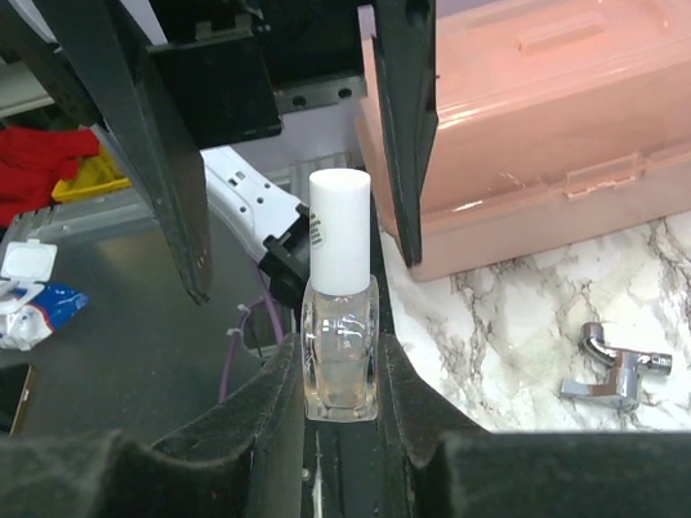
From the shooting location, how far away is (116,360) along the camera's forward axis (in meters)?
0.631

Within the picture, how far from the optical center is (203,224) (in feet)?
0.637

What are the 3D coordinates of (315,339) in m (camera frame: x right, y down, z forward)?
(-0.008, 0.021, 0.132)

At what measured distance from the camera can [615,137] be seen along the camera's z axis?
45.8cm

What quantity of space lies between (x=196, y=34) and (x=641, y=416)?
0.464 metres

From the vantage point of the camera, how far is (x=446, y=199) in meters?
0.489

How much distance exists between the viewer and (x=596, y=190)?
0.482m

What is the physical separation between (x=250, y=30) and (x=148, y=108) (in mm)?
50

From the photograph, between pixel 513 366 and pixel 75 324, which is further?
pixel 75 324

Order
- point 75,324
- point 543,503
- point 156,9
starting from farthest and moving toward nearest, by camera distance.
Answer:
point 75,324 > point 156,9 > point 543,503

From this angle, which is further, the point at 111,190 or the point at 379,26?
the point at 111,190

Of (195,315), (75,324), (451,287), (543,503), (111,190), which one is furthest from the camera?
(111,190)

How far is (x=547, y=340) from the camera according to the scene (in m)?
0.507

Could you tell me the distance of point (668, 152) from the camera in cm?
47.3

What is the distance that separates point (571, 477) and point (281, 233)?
45.9cm

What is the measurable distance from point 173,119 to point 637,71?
407 mm

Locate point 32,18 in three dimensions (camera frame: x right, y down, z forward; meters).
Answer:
(-0.247, -0.190, 0.414)

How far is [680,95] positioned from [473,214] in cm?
20.7

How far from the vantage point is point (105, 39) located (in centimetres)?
15.8

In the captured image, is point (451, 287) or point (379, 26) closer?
point (379, 26)

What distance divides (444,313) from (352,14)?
41.1cm

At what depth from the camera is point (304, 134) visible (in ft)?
2.496

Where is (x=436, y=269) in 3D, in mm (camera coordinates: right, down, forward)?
(103, 13, 572)
